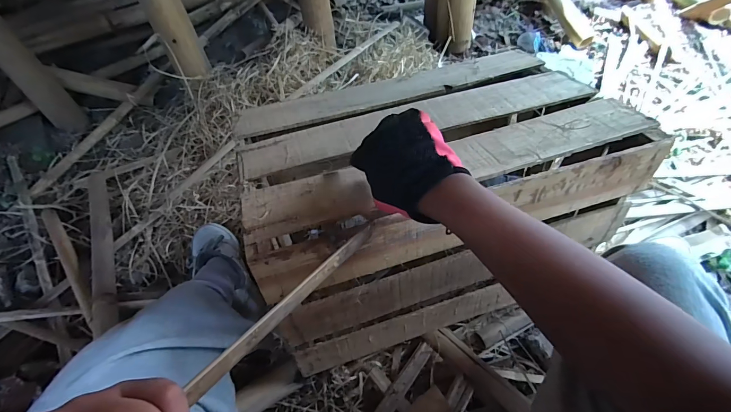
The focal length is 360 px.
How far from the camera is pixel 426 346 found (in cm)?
66.6

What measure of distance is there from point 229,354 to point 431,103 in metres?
0.500

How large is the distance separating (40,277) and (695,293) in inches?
46.82

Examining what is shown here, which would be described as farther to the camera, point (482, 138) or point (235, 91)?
point (235, 91)

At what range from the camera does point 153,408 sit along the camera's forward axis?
17.3cm

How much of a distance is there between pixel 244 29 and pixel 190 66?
0.578 metres

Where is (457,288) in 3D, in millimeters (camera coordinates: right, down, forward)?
(153, 138, 594)

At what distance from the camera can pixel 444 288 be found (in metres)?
0.588

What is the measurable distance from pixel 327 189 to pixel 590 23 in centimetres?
161.0

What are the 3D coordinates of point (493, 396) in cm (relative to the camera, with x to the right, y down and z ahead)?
(21.5, 32.0, 59.9)

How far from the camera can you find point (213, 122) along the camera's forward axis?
102.7cm

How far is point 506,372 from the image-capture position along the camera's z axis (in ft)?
2.185

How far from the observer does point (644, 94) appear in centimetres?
123.6

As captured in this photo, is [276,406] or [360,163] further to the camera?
[276,406]

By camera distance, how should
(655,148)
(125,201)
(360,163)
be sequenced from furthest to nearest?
(125,201)
(655,148)
(360,163)

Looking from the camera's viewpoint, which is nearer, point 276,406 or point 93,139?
point 276,406

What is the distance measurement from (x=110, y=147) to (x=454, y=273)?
3.790 feet

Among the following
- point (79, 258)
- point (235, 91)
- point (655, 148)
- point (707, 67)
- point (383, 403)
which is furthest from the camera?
point (707, 67)

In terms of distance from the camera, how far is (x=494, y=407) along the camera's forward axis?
24.06 inches

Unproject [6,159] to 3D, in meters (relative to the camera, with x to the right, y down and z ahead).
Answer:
(-1.086, -0.140, 1.078)

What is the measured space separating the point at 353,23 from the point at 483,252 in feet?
3.857

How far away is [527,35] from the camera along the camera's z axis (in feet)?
4.671

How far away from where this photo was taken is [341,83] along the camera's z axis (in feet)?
3.657
